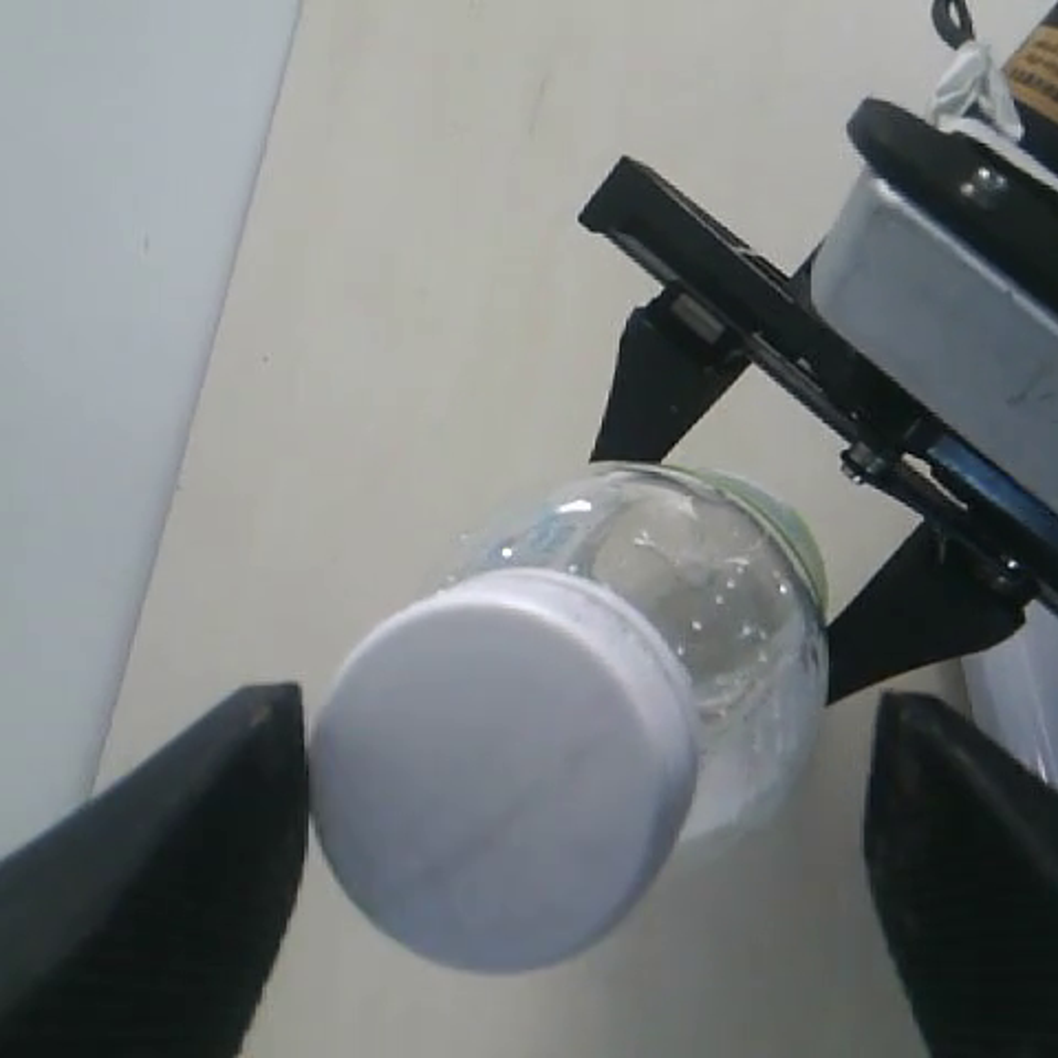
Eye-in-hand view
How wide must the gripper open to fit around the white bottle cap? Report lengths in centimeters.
4.0 cm.
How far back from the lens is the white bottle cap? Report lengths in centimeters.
10.5 cm.
